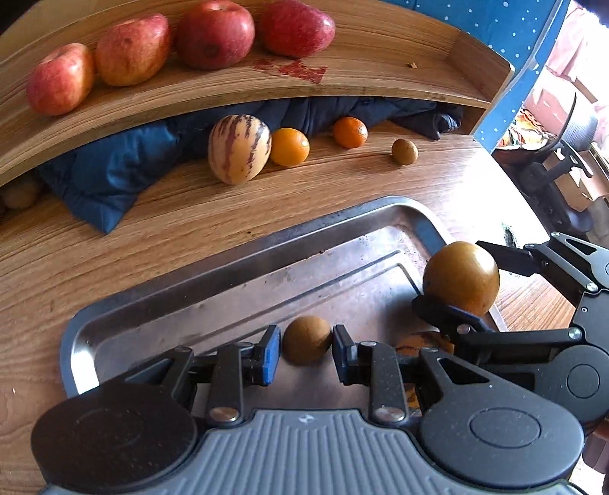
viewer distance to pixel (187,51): 158 mm
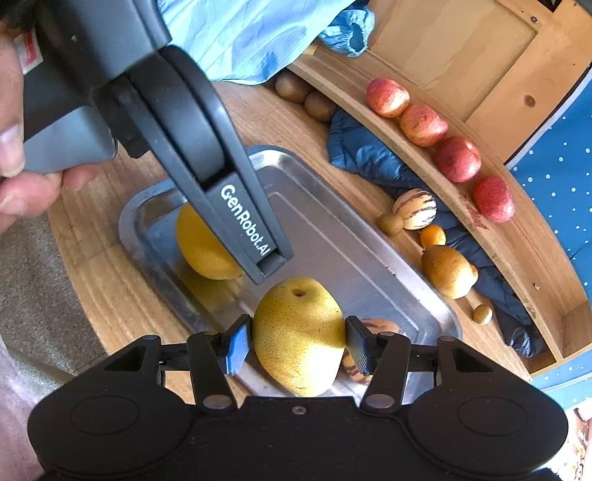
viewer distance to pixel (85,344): 635 mm
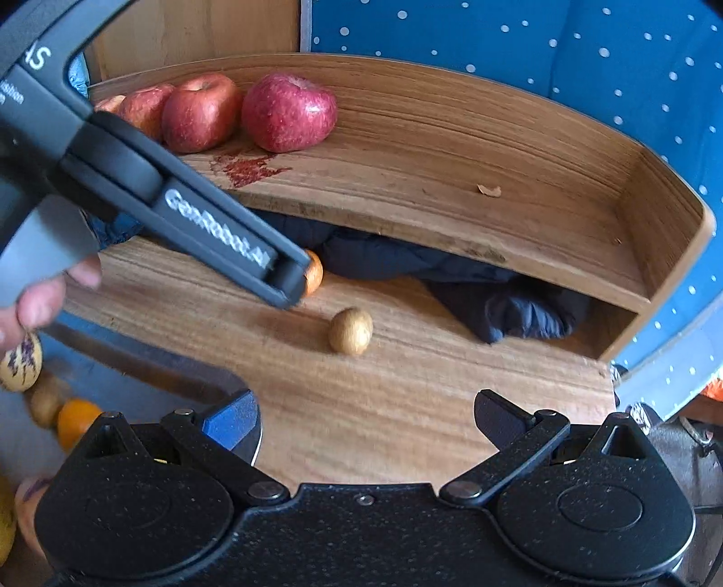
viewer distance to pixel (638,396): 304 mm
